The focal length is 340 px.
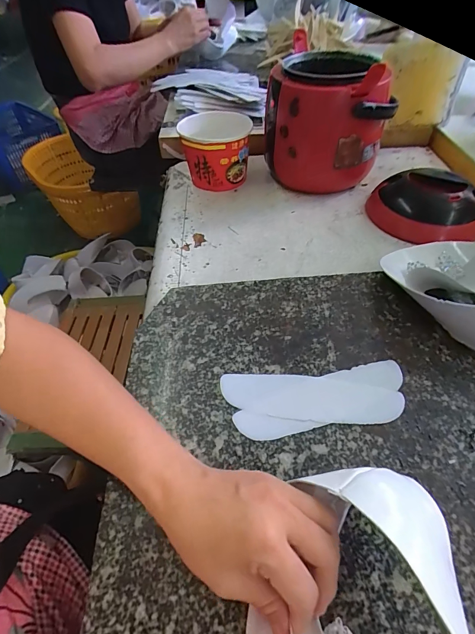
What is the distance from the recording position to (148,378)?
0.33 m

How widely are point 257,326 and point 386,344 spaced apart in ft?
0.43

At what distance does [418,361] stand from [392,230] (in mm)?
231

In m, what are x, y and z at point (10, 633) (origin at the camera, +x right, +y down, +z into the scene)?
(-0.169, 0.235, 0.253)

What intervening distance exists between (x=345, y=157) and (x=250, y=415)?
0.40 meters

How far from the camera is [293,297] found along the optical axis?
1.274ft

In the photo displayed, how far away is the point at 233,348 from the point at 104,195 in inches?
50.61

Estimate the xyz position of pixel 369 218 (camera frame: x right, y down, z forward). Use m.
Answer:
(0.197, -0.147, 0.508)

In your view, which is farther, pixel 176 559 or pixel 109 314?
pixel 109 314

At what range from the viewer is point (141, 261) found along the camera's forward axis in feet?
3.57

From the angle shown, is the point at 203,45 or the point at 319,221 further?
the point at 203,45

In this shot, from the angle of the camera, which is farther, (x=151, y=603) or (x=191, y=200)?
(x=191, y=200)

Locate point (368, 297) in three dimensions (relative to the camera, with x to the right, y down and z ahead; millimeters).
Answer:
(148, -22, 383)

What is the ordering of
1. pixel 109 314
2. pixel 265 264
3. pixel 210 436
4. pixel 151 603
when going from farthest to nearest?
pixel 109 314 → pixel 265 264 → pixel 210 436 → pixel 151 603

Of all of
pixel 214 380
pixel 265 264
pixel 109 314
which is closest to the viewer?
pixel 214 380

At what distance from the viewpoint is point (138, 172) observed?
1.02 metres

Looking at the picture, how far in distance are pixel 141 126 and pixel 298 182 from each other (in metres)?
0.65

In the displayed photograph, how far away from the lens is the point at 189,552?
0.659 ft

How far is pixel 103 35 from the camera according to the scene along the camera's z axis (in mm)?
792

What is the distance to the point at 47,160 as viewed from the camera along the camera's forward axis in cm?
165.1

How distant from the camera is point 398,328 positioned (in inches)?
13.83

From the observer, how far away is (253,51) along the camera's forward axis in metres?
1.00

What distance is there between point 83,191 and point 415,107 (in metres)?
1.23
